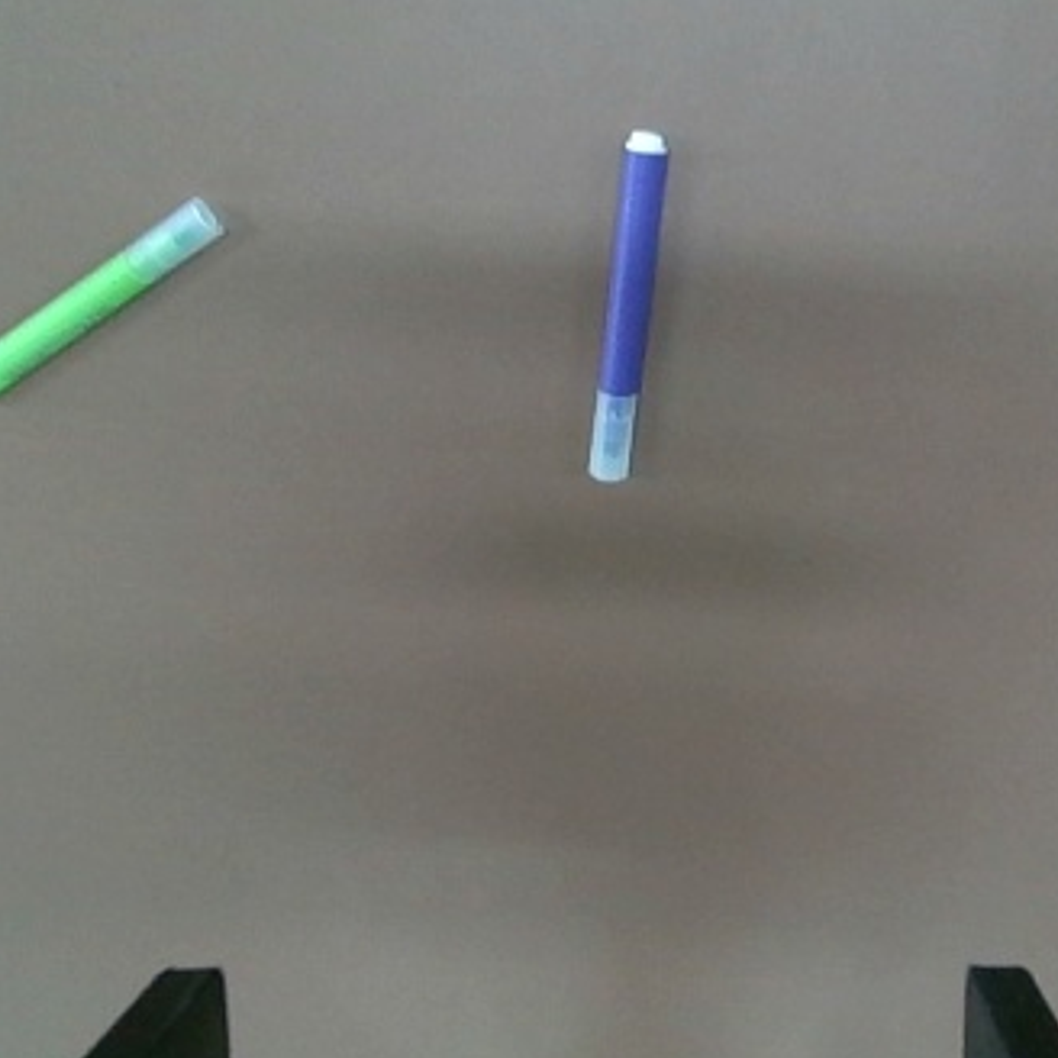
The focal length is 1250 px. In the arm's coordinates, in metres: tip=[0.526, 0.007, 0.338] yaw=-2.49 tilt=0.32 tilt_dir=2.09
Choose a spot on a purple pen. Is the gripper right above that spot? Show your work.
Purple pen: at (630, 304)
Where the gripper would land: (684, 334)
Error right in the picture ≈ -0.020 m
Error up in the picture ≈ 0.014 m
Picture right, in the arm's axes = (cos(yaw), sin(yaw)) = (cos(-2.49), sin(-2.49)) = (-0.795, -0.606)
Picture up, in the arm's axes = (-sin(yaw), cos(yaw)) = (0.606, -0.795)
Move = error right × picture right + error up × picture up = -0.020 × (-0.795, -0.606) + 0.014 × (0.606, -0.795) = (0.024, 0.001) m
Target = tip + move = (0.526, 0.007) + (0.024, 0.001) = (0.550, 0.008) m
Length of the move = √(0.024² + 0.001²) = 0.024 m
Lined up (within 0.02 m)? 0.024 ≥ 0.02, so no
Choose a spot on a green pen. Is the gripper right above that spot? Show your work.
Green pen: at (82, 304)
Where the gripper would land: (684, 334)
Error right in the picture ≈ -0.228 m
Error up in the picture ≈ 0.017 m
Picture right, in the arm's axes = (cos(yaw), sin(yaw)) = (cos(-2.49), sin(-2.49)) = (-0.795, -0.606)
Picture up, in the arm's axes = (-sin(yaw), cos(yaw)) = (0.606, -0.795)
Move = error right × picture right + error up × picture up = -0.228 × (-0.795, -0.606) + 0.017 × (0.606, -0.795) = (0.192, 0.125) m
Target = tip + move = (0.526, 0.007) + (0.192, 0.125) = (0.718, 0.132) m
Length of the move = √(0.192² + 0.125²) = 0.229 m
Lined up (within 0.02 m)? 0.229 ≥ 0.02, so no
